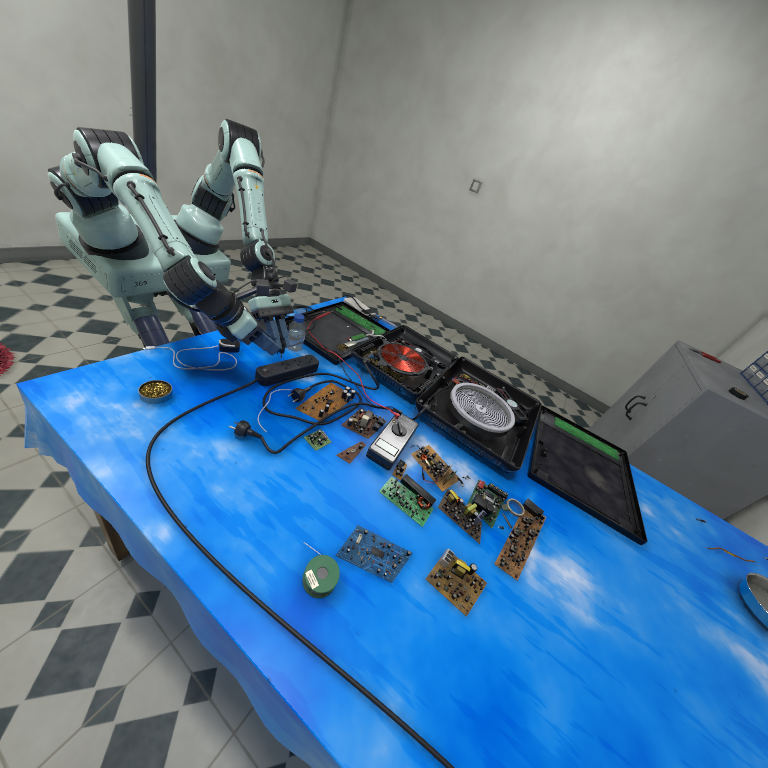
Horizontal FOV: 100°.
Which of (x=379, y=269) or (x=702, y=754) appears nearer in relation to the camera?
(x=702, y=754)

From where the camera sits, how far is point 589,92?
2.171 meters

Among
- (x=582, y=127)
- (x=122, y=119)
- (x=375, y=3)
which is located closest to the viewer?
(x=122, y=119)

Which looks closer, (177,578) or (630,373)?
(177,578)

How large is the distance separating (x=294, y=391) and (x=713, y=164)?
9.592 ft

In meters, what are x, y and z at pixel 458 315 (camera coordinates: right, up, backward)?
(0.753, 0.692, -3.244)

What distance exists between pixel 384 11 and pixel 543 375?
3.338 metres

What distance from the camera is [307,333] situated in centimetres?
107.0

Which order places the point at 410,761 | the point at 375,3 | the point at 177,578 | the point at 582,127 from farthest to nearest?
the point at 375,3
the point at 582,127
the point at 177,578
the point at 410,761

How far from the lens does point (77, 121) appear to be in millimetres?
1872

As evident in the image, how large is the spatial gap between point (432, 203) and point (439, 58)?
39.47 inches

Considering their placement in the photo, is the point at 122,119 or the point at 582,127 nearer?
the point at 122,119

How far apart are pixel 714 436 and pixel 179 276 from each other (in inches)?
77.65

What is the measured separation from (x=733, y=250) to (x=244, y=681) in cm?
323.6

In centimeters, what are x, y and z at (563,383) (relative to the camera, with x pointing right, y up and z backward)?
(164.6, 0.5, -294.4)

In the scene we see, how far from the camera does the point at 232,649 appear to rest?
0.454m

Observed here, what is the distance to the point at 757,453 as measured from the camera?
1307 millimetres

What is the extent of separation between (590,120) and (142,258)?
2879mm

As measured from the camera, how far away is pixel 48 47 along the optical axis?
1.654 metres

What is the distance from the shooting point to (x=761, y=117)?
184.2 cm

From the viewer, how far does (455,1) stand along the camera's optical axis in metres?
2.362

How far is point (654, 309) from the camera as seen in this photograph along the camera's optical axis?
7.911ft

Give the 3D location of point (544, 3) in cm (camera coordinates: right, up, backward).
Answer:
(106.4, 252.4, -212.8)
